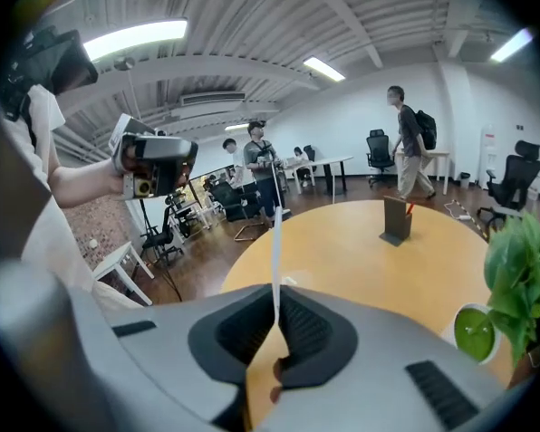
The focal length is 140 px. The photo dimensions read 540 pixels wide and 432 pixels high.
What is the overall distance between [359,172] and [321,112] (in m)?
2.048

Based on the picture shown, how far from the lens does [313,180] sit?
3.917 m

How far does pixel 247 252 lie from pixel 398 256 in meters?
0.600

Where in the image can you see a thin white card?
(275,247)

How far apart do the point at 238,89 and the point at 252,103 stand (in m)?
1.044

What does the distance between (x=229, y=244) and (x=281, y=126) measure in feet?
14.522

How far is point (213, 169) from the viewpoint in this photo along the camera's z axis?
5.197 m

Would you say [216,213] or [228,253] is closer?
[228,253]

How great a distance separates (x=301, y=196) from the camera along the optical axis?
350.7 cm

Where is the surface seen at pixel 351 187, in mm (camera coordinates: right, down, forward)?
(1990, -707, 2961)

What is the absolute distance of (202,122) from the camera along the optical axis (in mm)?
3864

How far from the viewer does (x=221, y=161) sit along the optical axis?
5.273 meters

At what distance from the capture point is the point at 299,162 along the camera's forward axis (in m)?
3.594

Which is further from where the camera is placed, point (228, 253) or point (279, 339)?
point (228, 253)

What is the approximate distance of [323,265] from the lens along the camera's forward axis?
42.2 cm

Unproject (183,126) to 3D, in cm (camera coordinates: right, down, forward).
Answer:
(-280.0, -284.6, 351.3)

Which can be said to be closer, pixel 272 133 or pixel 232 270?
pixel 232 270

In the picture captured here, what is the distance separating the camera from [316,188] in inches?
142.69
